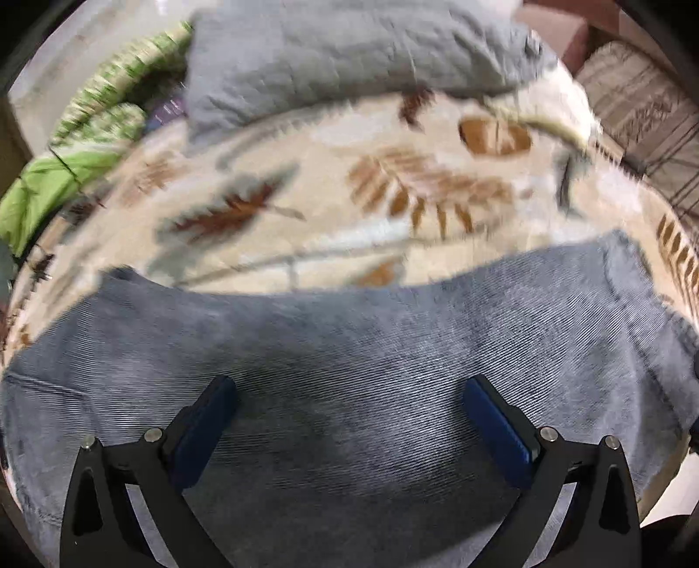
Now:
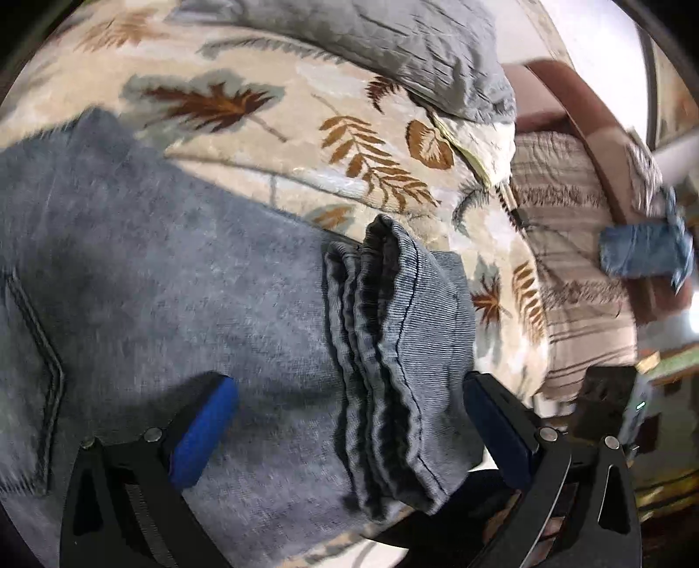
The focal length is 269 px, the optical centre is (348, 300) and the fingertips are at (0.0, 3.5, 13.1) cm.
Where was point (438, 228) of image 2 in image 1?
[528, 230]
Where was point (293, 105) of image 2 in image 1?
[312, 176]
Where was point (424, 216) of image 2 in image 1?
[502, 224]
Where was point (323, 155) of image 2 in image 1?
[355, 210]
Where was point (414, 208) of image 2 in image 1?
[485, 220]
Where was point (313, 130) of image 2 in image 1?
[337, 190]
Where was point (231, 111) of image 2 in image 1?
[250, 213]
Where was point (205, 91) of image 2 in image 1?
[222, 205]
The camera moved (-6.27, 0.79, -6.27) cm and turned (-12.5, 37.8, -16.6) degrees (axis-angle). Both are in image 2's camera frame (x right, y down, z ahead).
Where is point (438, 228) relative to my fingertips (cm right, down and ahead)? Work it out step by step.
Match in image 1: (528, 230)
Lens distortion: too large to triangulate
Depth by eye ≈ 23.3 cm
Right of the camera ≈ 8.4 cm
Down from the camera ≈ -6.6 cm
From the fingertips = (right, down, depth) - fingertips = (8.4, -6.6, 23.3) - (0.0, 3.5, 13.1) = (8.4, -10.1, 10.2) cm
Is that point where the fingertips would close? no
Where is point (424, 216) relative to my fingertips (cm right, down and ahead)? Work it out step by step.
Match in image 1: (502, 224)
Lens distortion: too large to triangulate
Depth by eye ≈ 23.2 cm
Right of the camera ≈ 7.0 cm
Down from the camera ≈ -7.7 cm
From the fingertips = (right, down, depth) - fingertips = (7.0, -7.7, 23.2) - (0.0, 3.5, 13.1) = (7.0, -11.2, 10.1) cm
Is that point where the fingertips would close? no
